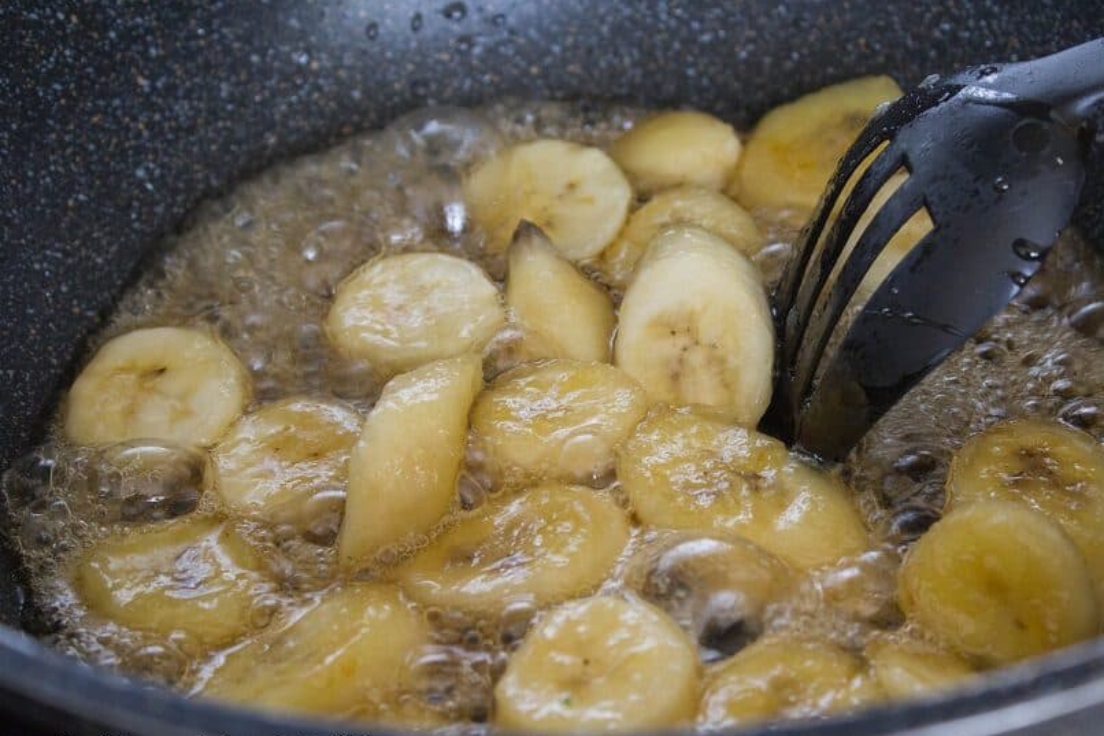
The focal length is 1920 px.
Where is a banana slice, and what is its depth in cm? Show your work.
Location: (737, 487)
Edges: (622, 446), (866, 539)
Size in pixels = sqrt((866 - 622)**2 + (539 - 446)**2) = 261 px
True size ~ 4.4 cm
Depth = focal length * true size / size in pixels = 1920 * 4.4 / 261 = 32.4 cm
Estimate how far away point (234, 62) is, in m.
0.393
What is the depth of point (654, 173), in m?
0.396
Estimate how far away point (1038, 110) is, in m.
0.306
